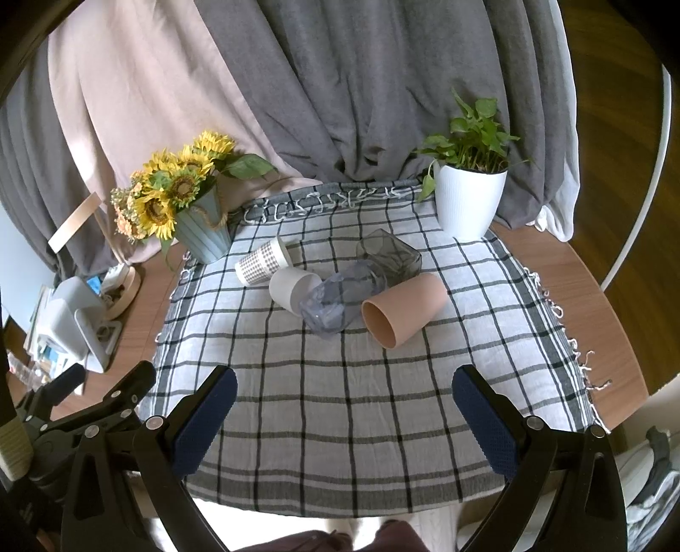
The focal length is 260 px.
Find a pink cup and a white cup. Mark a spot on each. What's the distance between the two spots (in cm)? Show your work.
Pink cup: pixel (393, 315), depth ≈ 30.3 cm
White cup: pixel (291, 284), depth ≈ 36.6 cm
Difference across the image ≈ 13.7 cm
Depth difference = 36.6 − 30.3 = 6.3 cm
Total distance = √(difference across the image² + depth difference²) = √(13.7² + 6.3²) = 15.1 cm
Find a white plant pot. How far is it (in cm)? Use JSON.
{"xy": [466, 196], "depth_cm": 38.8}
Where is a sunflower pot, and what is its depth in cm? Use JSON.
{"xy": [202, 229], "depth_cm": 46.3}
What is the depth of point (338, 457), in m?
0.261
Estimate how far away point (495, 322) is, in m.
0.343
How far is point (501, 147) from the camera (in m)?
0.331
